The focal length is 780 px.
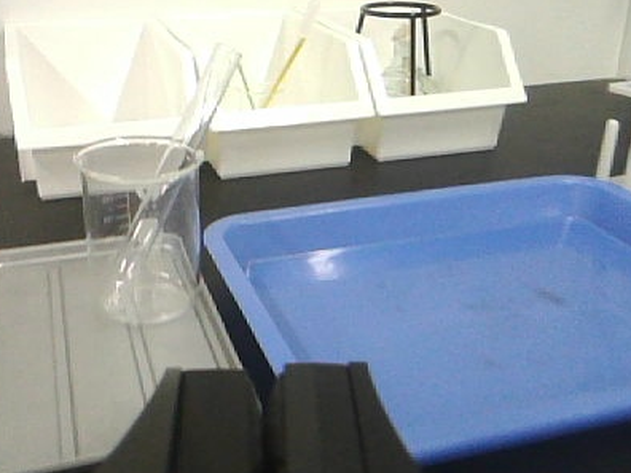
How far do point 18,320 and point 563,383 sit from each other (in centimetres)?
32.2

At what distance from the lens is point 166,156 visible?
1.607 ft

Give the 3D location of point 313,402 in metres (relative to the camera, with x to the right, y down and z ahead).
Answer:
(0.000, 0.022, 0.103)

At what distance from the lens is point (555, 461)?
0.382 metres

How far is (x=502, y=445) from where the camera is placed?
0.389m

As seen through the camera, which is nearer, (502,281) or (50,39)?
(502,281)

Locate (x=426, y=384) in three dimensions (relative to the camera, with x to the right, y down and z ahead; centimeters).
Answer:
(6.0, 8.0, 43.1)

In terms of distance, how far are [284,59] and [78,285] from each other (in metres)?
0.430

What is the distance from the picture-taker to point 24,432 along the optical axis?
37.9 cm

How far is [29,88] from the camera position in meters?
0.678

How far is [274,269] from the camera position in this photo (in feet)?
1.786

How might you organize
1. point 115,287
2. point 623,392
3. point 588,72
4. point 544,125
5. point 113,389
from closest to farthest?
point 623,392 → point 113,389 → point 115,287 → point 544,125 → point 588,72

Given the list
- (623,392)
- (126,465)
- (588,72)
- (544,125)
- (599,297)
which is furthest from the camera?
(588,72)

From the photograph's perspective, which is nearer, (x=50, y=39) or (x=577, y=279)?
(x=577, y=279)

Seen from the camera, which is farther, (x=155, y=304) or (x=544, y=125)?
(x=544, y=125)

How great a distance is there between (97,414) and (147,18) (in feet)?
1.801

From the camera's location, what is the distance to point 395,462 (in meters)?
0.092

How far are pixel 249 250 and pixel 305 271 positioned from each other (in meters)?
0.042

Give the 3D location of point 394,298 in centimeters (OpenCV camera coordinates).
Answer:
(5.1, 4.1, 51.6)

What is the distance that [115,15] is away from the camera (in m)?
0.818

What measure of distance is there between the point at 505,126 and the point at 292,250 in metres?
0.412

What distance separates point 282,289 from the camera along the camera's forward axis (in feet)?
1.718

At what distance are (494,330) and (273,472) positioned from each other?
40.8 cm
